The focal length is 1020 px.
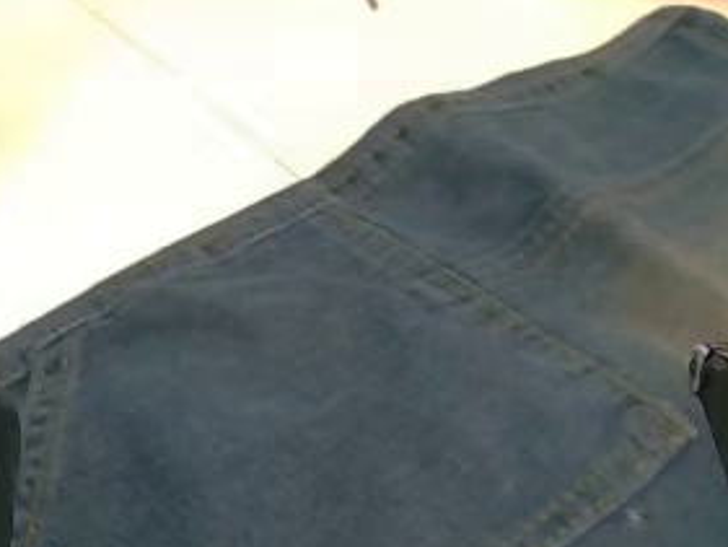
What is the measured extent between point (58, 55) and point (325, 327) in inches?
8.95

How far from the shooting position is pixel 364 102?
414 mm

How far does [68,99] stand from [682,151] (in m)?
0.24

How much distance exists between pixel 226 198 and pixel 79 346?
0.306 ft

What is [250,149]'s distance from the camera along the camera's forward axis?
1.256 ft

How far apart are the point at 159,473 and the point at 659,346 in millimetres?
140

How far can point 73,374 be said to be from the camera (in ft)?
0.89

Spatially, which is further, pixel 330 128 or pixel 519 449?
pixel 330 128

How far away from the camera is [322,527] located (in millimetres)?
232

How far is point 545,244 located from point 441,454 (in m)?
0.10

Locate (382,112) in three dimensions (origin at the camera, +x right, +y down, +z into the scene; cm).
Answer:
(0.6, -6.3, 40.6)

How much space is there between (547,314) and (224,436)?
102mm

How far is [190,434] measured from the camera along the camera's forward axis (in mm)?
255

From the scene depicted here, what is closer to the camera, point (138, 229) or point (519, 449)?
point (519, 449)

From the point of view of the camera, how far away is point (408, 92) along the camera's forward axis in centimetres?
42.1

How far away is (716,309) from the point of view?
30.0cm

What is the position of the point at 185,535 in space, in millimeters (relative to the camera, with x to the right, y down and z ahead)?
(-42, 61, 230)

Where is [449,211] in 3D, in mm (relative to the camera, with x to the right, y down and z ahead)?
(27, -20, 342)

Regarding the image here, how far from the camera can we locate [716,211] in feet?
1.12

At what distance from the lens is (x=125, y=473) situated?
0.24 m
